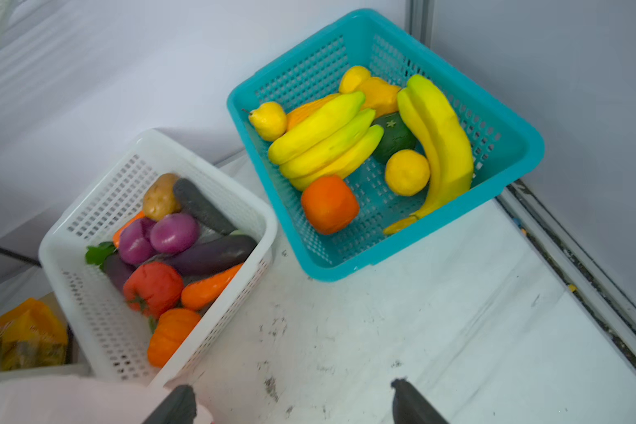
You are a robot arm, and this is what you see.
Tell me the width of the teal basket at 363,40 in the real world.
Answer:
26.0 centimeters
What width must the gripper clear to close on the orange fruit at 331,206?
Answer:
6.6 centimeters
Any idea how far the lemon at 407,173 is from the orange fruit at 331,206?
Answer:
10.5 centimeters
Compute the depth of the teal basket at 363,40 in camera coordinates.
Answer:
43.6 centimeters
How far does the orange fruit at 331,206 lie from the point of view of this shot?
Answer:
35.7 centimeters
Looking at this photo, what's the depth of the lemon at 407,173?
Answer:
35.3 centimeters
